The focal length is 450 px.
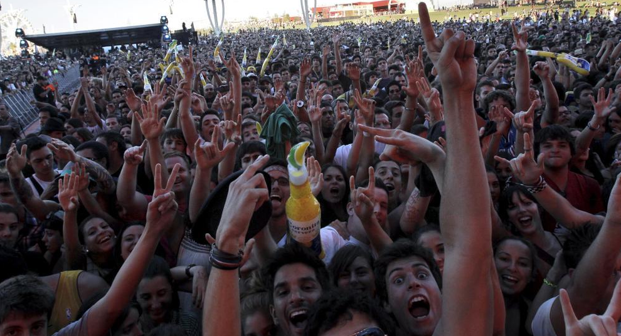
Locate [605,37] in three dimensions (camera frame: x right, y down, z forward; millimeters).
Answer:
(9588, -4249, 14204)

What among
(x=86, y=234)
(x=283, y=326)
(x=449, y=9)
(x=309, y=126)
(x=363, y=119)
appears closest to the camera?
(x=283, y=326)

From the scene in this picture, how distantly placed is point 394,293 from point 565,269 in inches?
36.1

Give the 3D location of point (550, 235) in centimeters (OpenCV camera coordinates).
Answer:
(163, 46, 300)

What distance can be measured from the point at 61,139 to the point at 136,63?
2019cm

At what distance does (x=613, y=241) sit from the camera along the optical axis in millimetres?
1749

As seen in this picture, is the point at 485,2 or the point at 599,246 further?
the point at 485,2

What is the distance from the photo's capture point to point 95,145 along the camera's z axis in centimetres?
431

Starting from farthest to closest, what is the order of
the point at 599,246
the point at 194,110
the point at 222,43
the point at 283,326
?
the point at 222,43, the point at 194,110, the point at 283,326, the point at 599,246

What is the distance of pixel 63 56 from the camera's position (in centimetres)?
3666

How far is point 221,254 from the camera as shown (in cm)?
166

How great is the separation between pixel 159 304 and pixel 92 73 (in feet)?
75.4

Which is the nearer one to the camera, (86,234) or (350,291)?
(350,291)

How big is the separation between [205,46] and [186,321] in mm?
34100

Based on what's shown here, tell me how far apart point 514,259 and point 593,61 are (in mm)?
8942

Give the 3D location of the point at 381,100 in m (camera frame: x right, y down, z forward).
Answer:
(1.17, -1.12, 7.37)

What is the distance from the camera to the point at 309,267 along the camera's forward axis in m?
2.30

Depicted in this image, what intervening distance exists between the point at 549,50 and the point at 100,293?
11679mm

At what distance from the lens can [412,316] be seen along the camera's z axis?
2.06 metres

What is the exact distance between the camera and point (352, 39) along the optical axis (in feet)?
97.4

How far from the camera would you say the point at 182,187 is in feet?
12.2

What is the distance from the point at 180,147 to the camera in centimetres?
477
